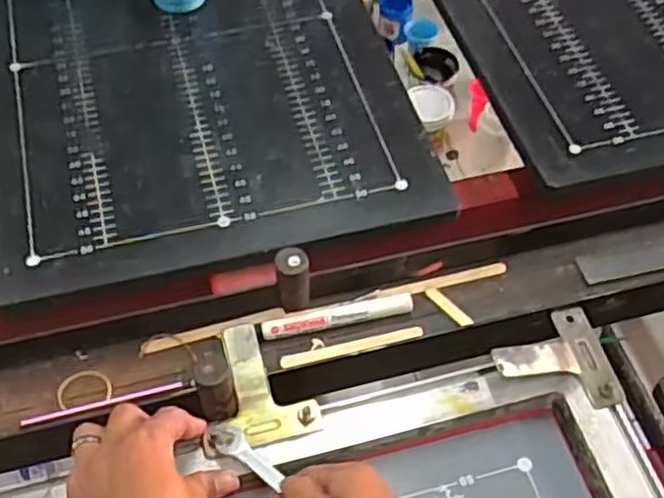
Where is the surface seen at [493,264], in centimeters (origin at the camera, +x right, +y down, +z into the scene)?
(13.5, 1.7, 60.9)

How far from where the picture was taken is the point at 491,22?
2.683 ft

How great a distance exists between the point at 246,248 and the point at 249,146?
118mm

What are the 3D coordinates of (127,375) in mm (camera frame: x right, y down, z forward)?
(-154, 98, 538)

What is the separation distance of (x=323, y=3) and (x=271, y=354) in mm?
450

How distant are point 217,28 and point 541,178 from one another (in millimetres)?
376

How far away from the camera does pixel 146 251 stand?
0.617 metres

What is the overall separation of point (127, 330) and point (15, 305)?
0.328 feet

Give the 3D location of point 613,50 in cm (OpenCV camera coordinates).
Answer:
(28.9, -19.5, 79.0)

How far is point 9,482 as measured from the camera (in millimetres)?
463

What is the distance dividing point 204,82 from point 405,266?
31.0cm

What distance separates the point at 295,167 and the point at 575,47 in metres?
0.335

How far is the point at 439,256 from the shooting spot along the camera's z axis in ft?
1.943

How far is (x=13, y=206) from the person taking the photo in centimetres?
64.8

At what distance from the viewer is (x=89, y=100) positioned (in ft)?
2.436

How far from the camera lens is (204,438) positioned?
1.553 feet

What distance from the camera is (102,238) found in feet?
2.061

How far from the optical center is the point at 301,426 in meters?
0.481
